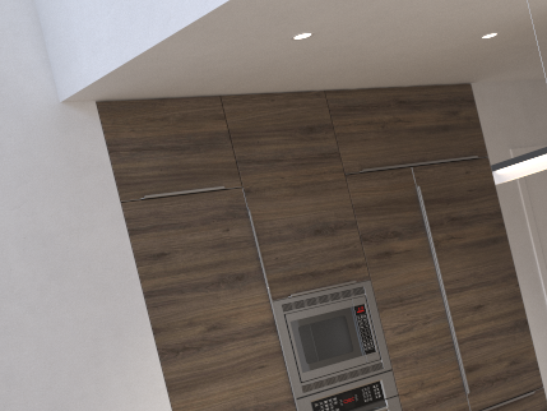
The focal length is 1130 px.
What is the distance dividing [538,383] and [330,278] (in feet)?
4.81

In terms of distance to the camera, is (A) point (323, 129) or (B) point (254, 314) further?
(A) point (323, 129)

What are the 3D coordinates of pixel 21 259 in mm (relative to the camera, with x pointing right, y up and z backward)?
(-894, -200, -4190)

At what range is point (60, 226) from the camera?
4317mm

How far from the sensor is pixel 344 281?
5.11 meters

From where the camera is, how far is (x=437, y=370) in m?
5.34

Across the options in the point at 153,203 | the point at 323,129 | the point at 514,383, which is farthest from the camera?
the point at 514,383

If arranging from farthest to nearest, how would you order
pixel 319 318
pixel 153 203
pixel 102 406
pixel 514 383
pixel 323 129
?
pixel 319 318
pixel 514 383
pixel 323 129
pixel 153 203
pixel 102 406

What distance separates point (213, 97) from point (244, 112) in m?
0.16

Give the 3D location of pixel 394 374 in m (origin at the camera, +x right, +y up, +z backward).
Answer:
(0.55, -0.78, -5.16)

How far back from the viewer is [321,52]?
180 inches

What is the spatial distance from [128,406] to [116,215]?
74 cm

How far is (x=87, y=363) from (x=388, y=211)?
5.77 ft

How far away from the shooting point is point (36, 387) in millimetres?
4104

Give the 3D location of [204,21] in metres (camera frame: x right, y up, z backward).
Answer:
(-0.21, 0.59, -3.77)

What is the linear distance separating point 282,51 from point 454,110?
1694 millimetres

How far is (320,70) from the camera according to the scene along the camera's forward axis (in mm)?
4881

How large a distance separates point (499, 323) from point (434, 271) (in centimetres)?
51

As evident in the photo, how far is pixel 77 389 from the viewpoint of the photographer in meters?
4.19

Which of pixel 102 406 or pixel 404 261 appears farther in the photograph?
pixel 404 261

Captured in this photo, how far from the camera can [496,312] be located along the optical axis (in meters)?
5.69

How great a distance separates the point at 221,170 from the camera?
4.83m
